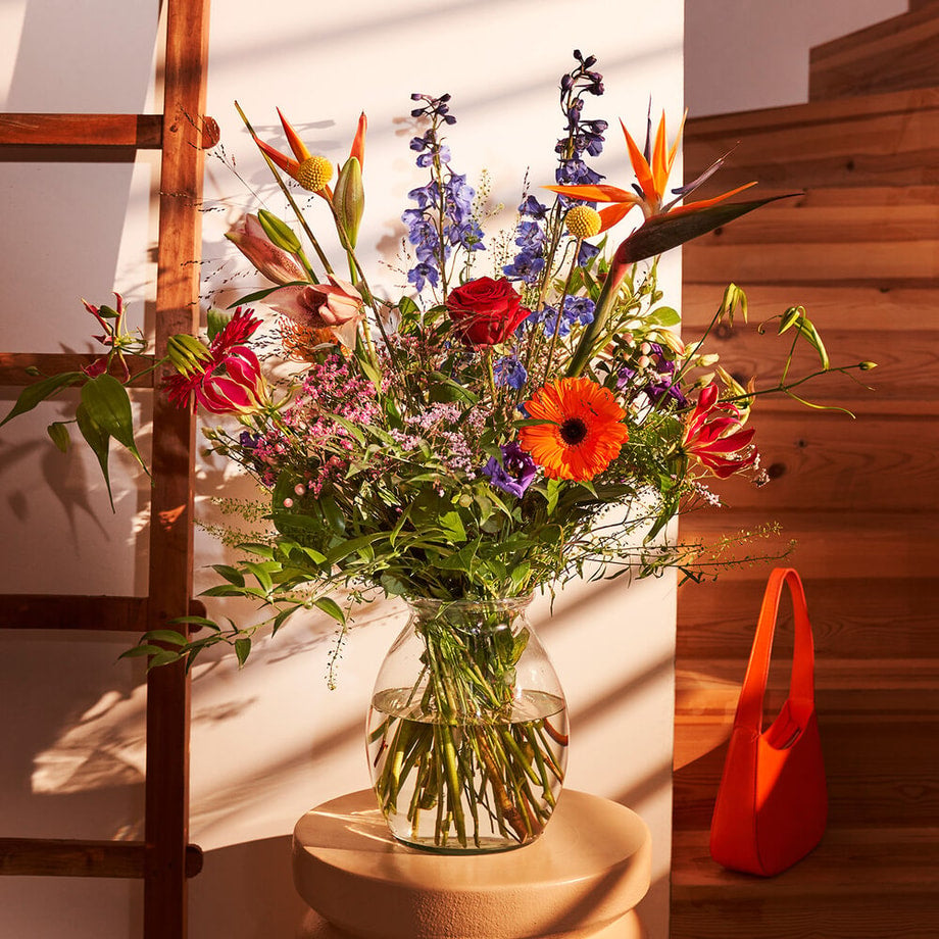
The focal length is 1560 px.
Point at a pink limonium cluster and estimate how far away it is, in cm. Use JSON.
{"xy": [317, 425], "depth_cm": 136.9}
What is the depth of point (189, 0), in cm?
172.5
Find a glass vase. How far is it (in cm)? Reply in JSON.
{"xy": [467, 728], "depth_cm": 146.7}
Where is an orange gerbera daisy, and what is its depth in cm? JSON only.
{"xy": [574, 429], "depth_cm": 133.5}
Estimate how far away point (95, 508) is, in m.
1.775
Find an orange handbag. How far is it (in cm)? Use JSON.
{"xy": [772, 754], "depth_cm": 185.7}
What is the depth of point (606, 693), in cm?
181.3
